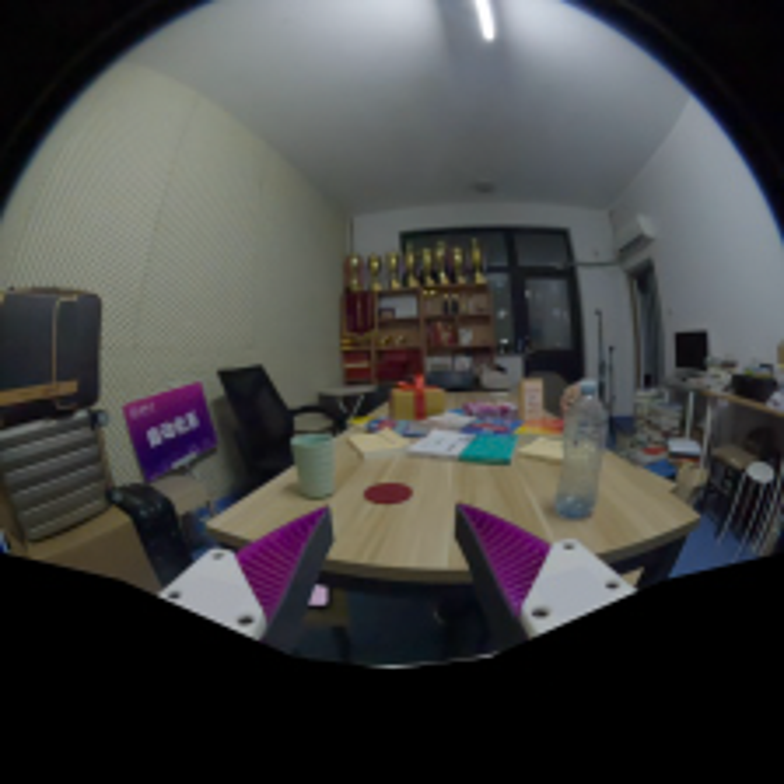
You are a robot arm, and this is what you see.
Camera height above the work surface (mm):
256
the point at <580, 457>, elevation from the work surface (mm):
103
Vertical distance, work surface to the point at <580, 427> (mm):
148
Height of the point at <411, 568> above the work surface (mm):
0
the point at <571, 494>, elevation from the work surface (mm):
46
